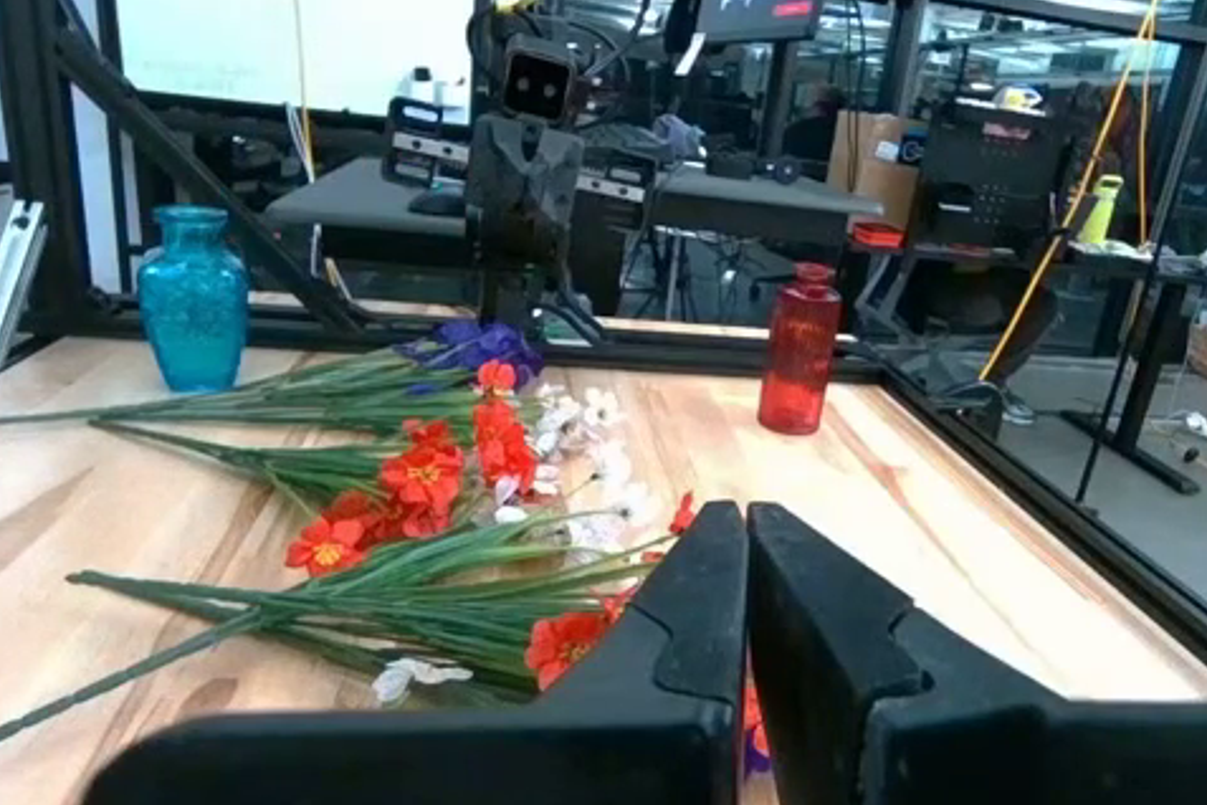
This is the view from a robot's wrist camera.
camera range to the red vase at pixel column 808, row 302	62.9 cm
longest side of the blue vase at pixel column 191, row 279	13.2 cm
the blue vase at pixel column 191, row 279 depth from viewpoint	56.2 cm
